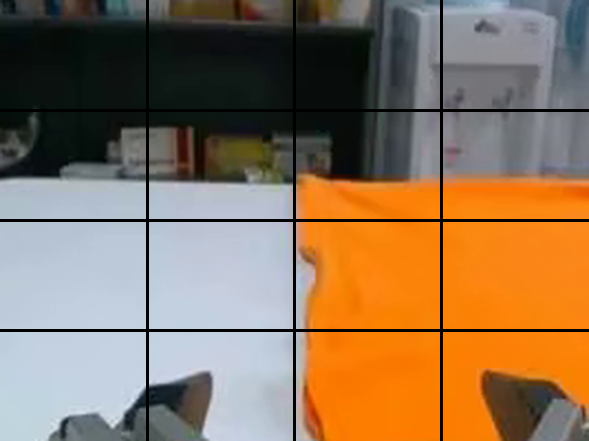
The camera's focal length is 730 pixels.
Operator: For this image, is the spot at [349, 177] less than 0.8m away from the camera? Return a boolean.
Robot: False
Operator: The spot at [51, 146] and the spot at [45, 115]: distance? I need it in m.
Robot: Just about 0.08m.
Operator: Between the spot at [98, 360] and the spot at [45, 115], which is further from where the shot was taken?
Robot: The more distant is the spot at [45, 115].
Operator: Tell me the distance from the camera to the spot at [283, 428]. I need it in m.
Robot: 0.31m, roughly.
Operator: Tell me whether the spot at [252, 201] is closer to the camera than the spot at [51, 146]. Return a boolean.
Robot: True
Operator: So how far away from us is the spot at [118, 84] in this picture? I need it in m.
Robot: About 1.87m from the camera.
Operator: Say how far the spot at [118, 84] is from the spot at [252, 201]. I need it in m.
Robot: roughly 1.39m
